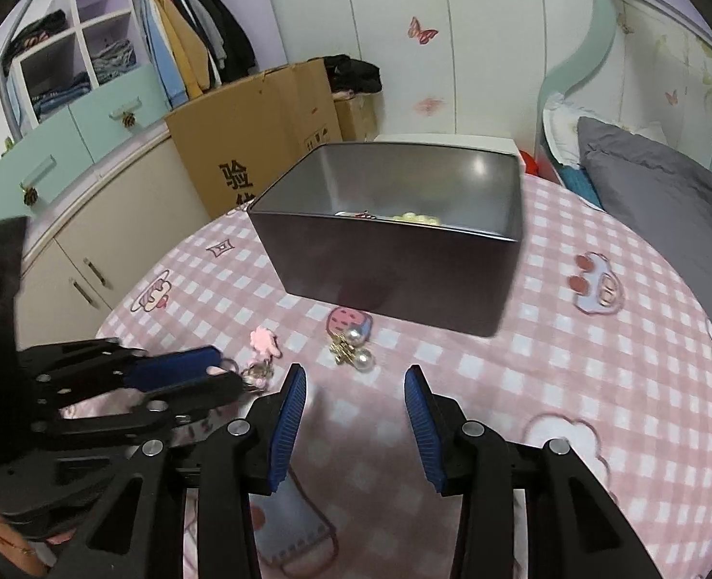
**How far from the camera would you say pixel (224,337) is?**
Seen from the camera, pixel (224,337) lies at a depth of 18.2 cm.

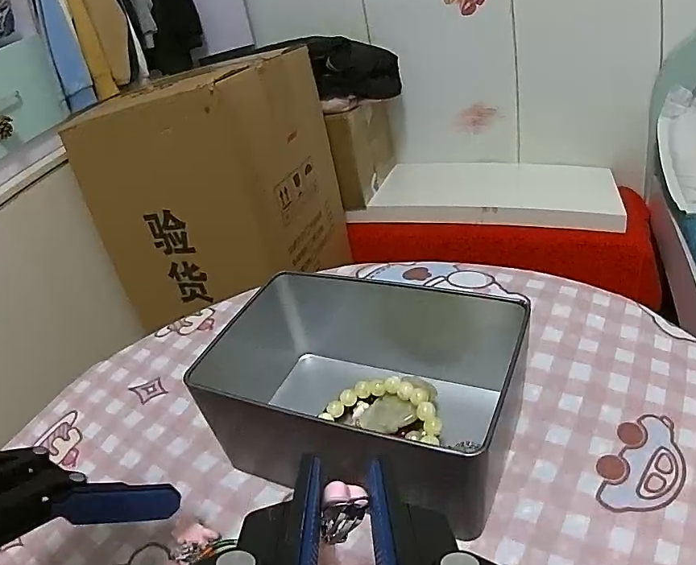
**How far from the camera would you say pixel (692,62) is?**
Seen from the camera, pixel (692,62) lies at a depth of 94.9 cm.

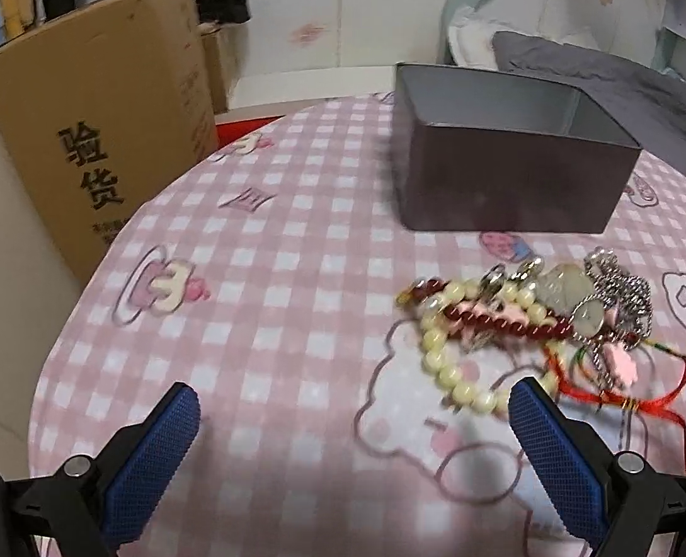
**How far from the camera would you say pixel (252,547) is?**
Seen from the camera, pixel (252,547) lies at a depth of 11.0 cm.

